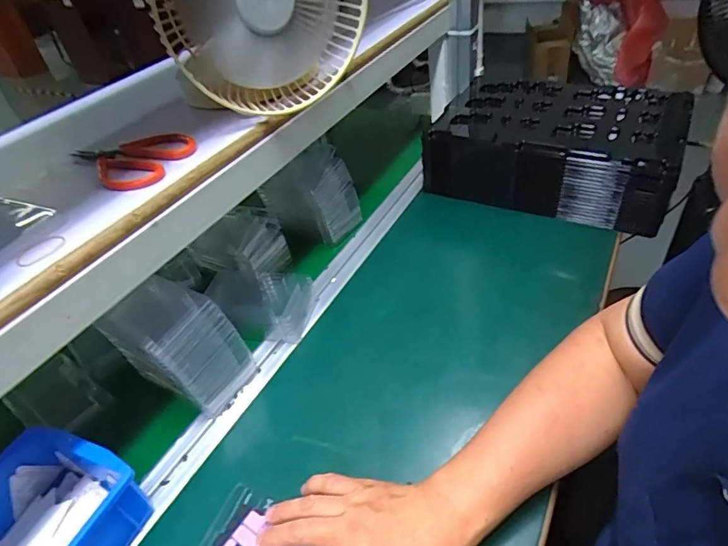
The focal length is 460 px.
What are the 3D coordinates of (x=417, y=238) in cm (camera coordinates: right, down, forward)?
(7.7, -5.1, 66.6)

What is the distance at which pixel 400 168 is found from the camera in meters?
0.851

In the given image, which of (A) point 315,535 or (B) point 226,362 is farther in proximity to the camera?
(B) point 226,362

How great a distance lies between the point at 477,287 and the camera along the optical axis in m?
0.596

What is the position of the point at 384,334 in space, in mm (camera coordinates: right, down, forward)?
(24, 73, 543)

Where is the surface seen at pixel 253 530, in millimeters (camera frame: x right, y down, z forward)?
(-92, 214, 381)

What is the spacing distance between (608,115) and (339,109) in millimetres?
387

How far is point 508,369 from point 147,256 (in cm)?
36.8

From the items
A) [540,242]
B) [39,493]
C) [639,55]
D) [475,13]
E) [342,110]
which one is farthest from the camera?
[639,55]

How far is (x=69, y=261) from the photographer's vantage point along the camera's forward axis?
0.327 m

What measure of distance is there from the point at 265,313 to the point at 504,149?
38.7 cm

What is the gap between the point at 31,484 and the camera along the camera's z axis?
1.399ft

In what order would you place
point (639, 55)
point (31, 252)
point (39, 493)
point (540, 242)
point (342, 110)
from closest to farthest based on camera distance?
point (31, 252) → point (39, 493) → point (342, 110) → point (540, 242) → point (639, 55)

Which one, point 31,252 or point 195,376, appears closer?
point 31,252

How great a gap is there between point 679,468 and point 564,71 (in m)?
2.696

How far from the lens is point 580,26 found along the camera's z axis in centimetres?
239.5

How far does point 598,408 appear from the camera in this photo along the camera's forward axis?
369 mm

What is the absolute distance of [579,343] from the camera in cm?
40.1

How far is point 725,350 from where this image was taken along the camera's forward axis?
241 mm

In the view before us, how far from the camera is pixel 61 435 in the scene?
1.350ft

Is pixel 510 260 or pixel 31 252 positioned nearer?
pixel 31 252

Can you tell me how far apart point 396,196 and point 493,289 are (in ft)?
0.801

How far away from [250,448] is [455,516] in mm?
205
